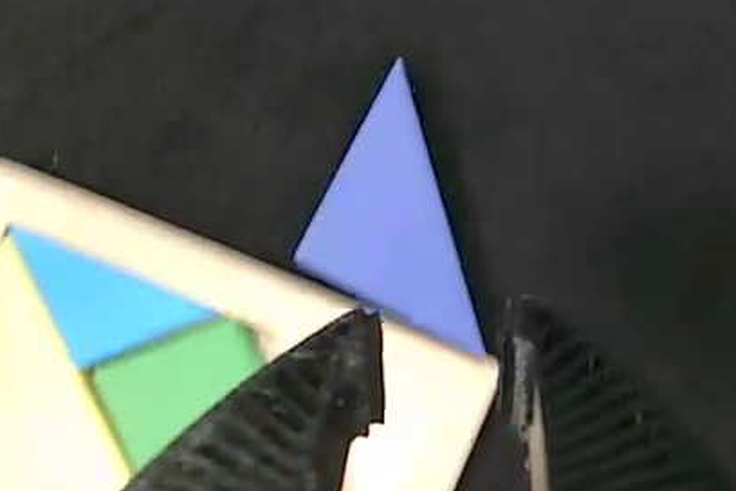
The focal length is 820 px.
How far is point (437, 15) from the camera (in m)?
0.178
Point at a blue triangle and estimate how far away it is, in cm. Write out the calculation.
Location: (379, 240)
Edges: (299, 248), (443, 206)
Apparent size = √((443 − 299)² + (248 − 206)²) = 150 px
Actual size ≈ 3.3 cm
Depth = focal length × actual size / apparent size = 820 × 3.3 / 150 = 18.0 cm
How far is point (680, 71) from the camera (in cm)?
18.1
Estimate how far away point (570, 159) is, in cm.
18.4
